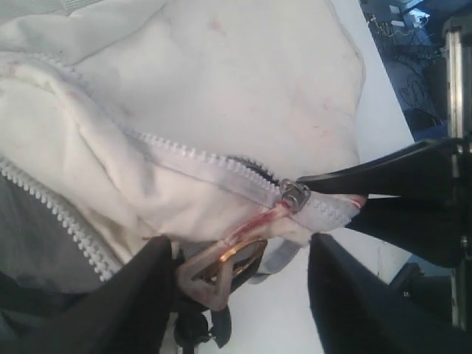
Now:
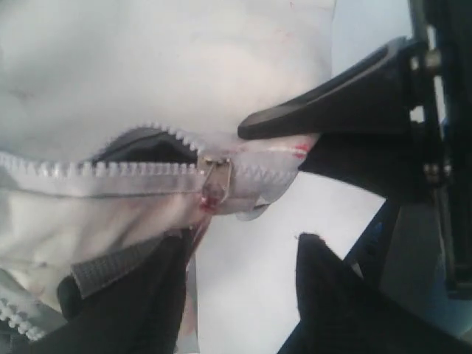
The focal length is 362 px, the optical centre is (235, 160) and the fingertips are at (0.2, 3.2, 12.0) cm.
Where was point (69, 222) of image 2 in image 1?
[201, 201]
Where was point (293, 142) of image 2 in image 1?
[350, 197]
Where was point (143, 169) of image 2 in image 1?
[252, 176]
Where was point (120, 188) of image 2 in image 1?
[235, 186]
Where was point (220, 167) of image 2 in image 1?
[298, 191]
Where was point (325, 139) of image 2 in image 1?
[370, 204]
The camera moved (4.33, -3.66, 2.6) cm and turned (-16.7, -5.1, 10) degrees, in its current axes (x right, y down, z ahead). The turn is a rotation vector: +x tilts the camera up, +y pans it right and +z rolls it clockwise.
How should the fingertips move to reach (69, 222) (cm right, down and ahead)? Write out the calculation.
In image 1: (201, 201)
Lens distortion: small
Without the rotation = (201, 201) rotated by (16.7, 5.1, -10) degrees = (232, 98)
Disparity in x = 232 - 69 = 163 px
Pixels from centre = 232 - 235 = -3 px
Depth = (focal length * move right - pixels from centre * move ahead) / disparity = (362 * 4.33 - (-3) * 2.6) / 163 = (1567.46 - (-7.8)) / 163 = 1575.26 / 163 = 9.7 cm
Right of the camera = (x - centre x) * depth / focal length = (69 - 235) * 9.7 / 362 = -4.4 cm
Down from the camera = (y - centre y) * depth / focal length = (222 - 160) * 9.7 / 362 = 1.7 cm
Offset = (right, down, depth) - fingertips = (-4.4, 1.7, 9.7) - (0.2, 3.2, 12.0) = (-4.6, -1.5, -2.3) cm
If I closed now, would that point be between the fingertips? no
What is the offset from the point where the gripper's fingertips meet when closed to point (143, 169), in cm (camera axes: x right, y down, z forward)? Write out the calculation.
In image 1: (252, 176)
Lens distortion: small
Without the rotation = (252, 176) rotated by (16.7, 5.1, -10) degrees = (279, 62)
Disparity in x = 279 - 143 = 136 px
Pixels from centre = 279 - 235 = 44 px
Depth = (focal length * move right - pixels from centre * move ahead) / disparity = (362 * 4.33 - 44 * 2.6) / 136 = (1567.46 - 114.4) / 136 = 1453.06 / 136 = 10.7 cm
Right of the camera = (x - centre x) * depth / focal length = (143 - 235) * 10.7 / 362 = -2.7 cm
Down from the camera = (y - centre y) * depth / focal length = (169 - 160) * 10.7 / 362 = 0.3 cm
Offset = (right, down, depth) - fingertips = (-2.7, 0.3, 10.7) - (0.2, 3.2, 12.0) = (-2.9, -2.9, -1.3) cm
If I closed now, would that point be between the fingertips? no
